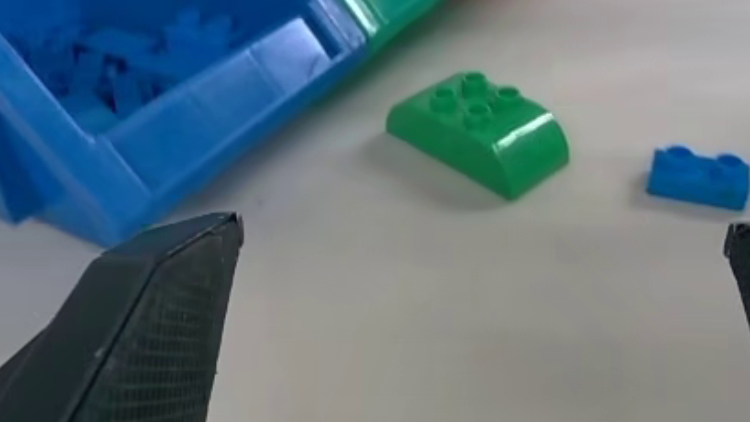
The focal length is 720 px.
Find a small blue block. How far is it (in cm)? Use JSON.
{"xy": [688, 177], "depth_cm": 23.5}
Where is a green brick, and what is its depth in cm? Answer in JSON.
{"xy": [468, 122], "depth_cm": 24.7}
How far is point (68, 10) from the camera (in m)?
0.317
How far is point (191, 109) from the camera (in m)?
0.211
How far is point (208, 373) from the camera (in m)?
0.088
